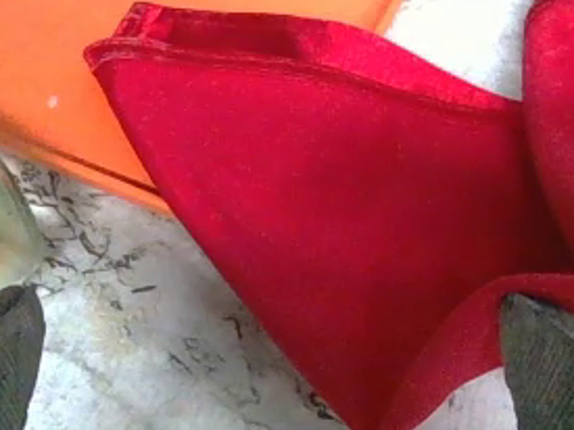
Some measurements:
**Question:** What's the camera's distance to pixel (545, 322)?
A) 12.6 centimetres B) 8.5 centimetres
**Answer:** A)

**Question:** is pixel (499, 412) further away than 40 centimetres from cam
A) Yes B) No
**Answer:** B)

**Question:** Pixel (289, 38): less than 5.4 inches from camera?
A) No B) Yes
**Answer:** A)

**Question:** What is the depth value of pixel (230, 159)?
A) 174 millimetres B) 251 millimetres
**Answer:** B)

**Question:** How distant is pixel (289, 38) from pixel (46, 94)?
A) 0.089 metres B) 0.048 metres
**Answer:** A)

